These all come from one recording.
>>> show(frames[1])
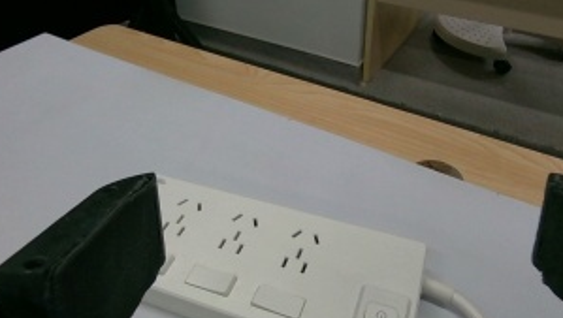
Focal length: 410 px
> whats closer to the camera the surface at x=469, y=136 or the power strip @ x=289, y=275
power strip @ x=289, y=275
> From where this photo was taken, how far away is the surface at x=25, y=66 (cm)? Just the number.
51.6
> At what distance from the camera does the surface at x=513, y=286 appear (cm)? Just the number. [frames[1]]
25.6
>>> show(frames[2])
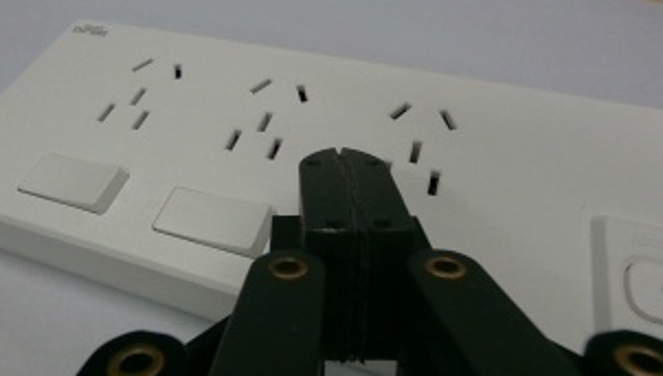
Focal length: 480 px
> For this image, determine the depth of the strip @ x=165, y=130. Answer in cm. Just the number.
13.5
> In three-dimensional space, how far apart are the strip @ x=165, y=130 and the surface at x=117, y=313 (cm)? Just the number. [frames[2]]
5.3
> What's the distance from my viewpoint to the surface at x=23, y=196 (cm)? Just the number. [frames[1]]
34.8
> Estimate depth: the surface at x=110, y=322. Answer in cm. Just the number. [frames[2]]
12.8
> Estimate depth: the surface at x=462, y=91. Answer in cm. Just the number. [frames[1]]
153.6
